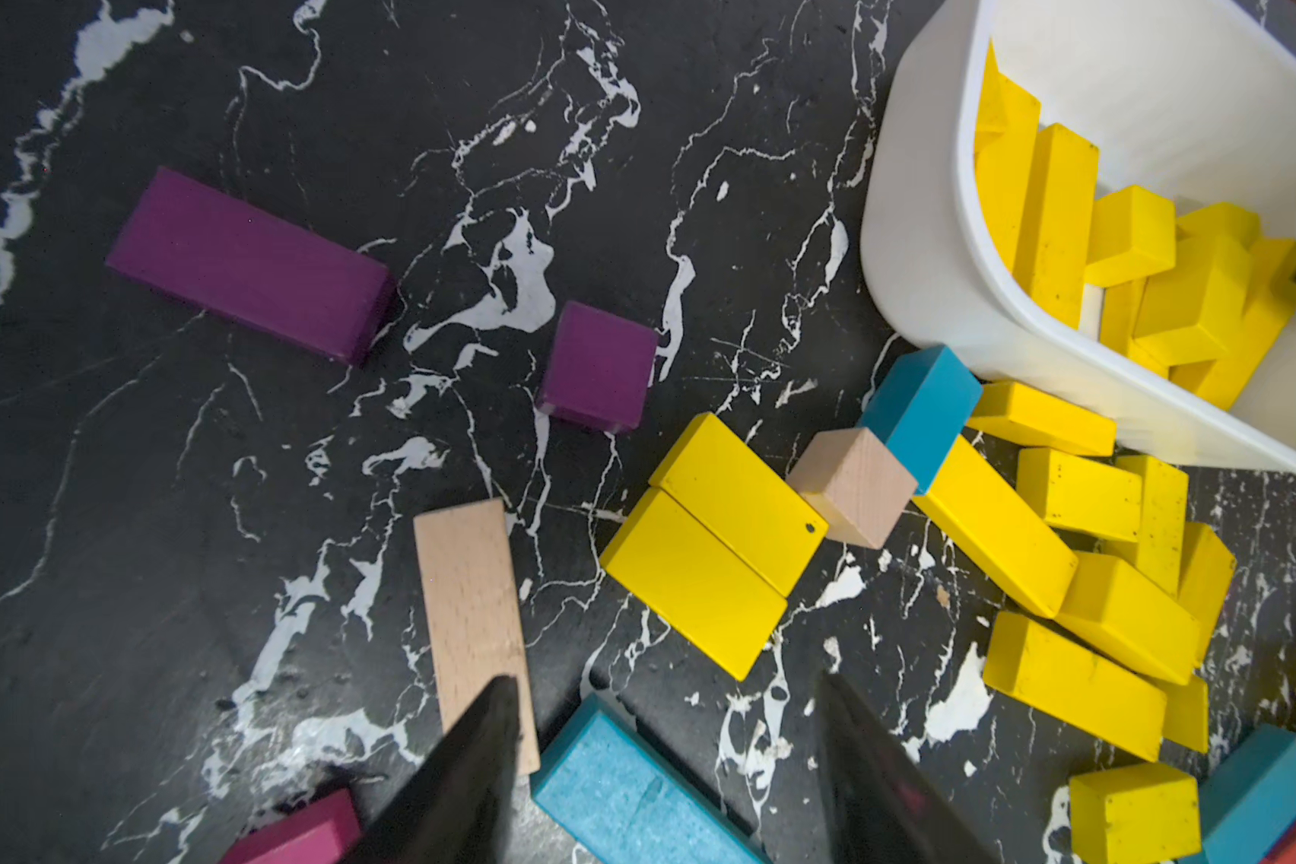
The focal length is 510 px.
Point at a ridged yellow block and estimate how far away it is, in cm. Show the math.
Pixel: (668, 559)
Endpoints: (625, 523), (765, 641)
Apparent size = sqrt((765 - 625)**2 + (641 - 523)**2) = 183 px
Physical size ~ 6.1 cm
Distance = focal length * physical size / apparent size = 510 * 6.1 / 183 = 17.0 cm
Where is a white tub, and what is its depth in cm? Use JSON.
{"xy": [1139, 55], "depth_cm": 22.1}
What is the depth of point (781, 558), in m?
0.178
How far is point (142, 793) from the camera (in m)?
0.132
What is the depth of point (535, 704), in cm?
16.3
